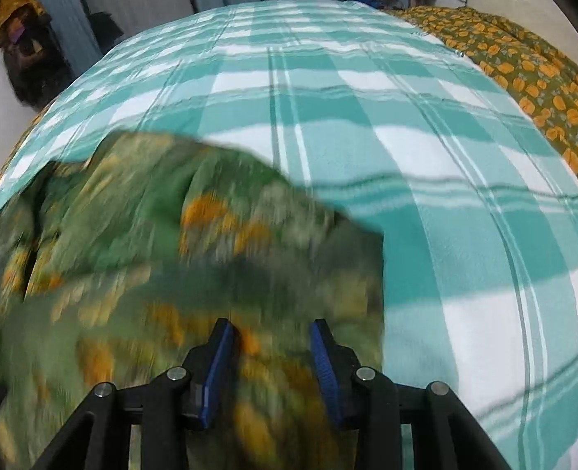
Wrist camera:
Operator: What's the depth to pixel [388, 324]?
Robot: Looks like 0.131 m.
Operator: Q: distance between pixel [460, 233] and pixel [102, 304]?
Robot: My estimate is 0.234 m.
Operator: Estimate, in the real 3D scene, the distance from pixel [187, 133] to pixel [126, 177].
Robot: Best guess: 0.102 m.
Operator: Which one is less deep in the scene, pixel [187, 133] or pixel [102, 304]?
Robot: Pixel [102, 304] is in front.
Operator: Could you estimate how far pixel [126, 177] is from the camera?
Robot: I'd estimate 0.163 m.
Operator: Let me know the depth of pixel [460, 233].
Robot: Roughly 0.159 m.
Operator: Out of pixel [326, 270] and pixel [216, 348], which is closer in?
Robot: The closer one is pixel [216, 348].
